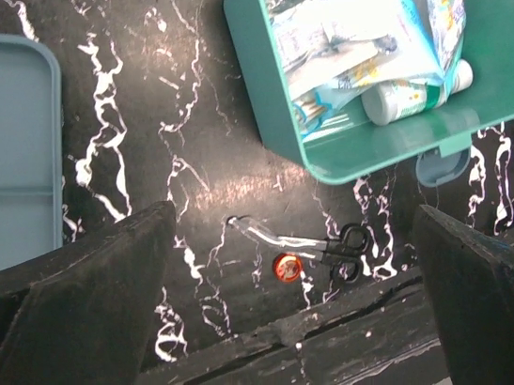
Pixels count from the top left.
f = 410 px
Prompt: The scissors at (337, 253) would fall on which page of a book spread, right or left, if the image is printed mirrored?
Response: Left.

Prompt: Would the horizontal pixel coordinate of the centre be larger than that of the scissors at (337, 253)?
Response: No.

